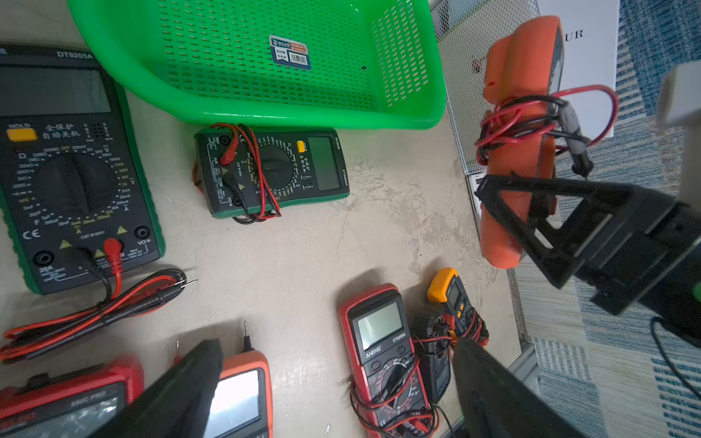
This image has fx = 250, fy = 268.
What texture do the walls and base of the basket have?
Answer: Perforated with many small holes
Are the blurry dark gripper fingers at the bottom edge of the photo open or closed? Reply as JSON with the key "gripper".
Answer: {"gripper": "open"}
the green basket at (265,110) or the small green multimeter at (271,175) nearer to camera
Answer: the green basket
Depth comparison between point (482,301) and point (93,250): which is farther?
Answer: point (482,301)
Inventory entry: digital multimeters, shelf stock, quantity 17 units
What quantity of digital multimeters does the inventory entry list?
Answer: 17 units
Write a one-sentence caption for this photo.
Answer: Several multimeters lie on a table near a green plastic basket while a black robotic gripper holds another one.
